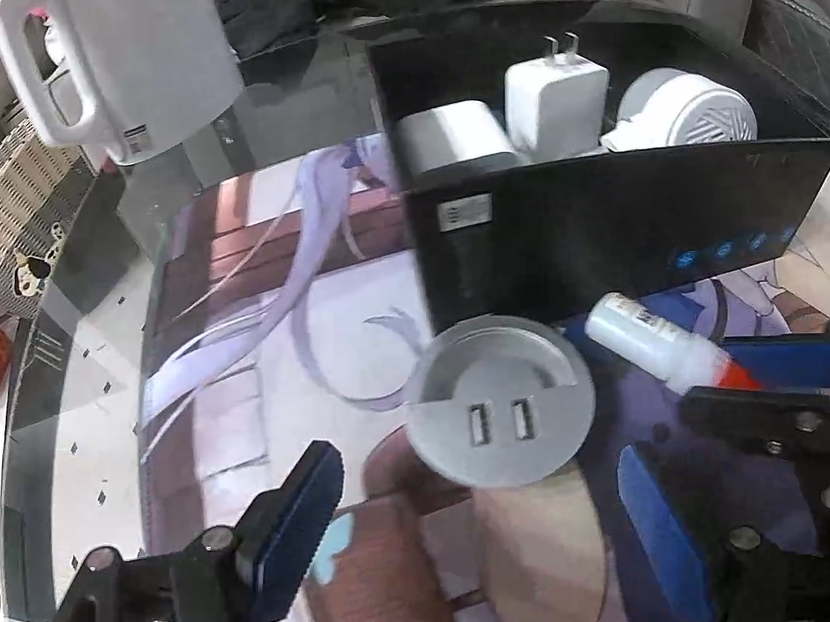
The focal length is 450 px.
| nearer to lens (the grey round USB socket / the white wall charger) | The grey round USB socket. |
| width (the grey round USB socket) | 58mm. |
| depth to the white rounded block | 160mm. |
